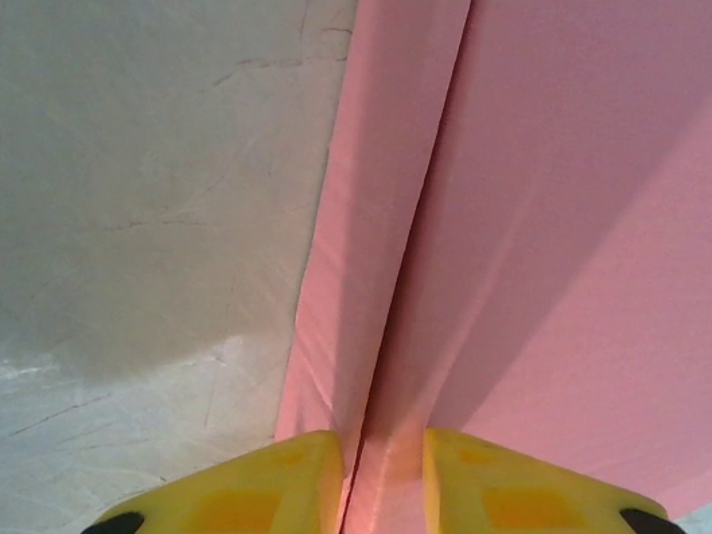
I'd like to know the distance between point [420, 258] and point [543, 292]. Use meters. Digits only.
0.041
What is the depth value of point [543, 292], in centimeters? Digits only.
12.8
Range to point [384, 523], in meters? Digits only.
0.122
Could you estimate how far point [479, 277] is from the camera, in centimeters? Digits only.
11.4
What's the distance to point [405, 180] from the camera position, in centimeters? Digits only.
9.9
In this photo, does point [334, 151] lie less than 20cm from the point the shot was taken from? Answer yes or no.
Yes.
